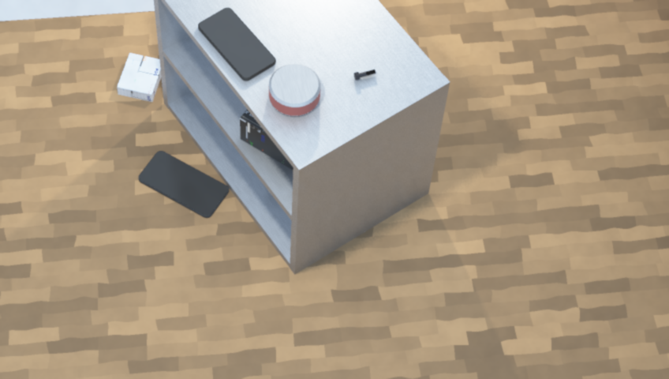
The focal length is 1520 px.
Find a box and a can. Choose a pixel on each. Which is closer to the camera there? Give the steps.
Box: pixel (140, 77), depth ≈ 292.4 cm
Can: pixel (294, 89), depth ≈ 246.9 cm
Depths: 246.9 < 292.4
Closer to the camera: can
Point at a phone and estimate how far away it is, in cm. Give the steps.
Location: (237, 43)
Edge pixels: (222, 56), (251, 31)
Apparent span = √((251 − 222)² + (56 − 31)²) = 38 px
Actual span ≈ 6.7 cm
Depth = focal length × actual span / apparent span = 1520 × 6.7 / 38 = 268.0 cm
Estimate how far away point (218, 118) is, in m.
2.688
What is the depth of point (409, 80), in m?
2.530
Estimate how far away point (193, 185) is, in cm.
283.1
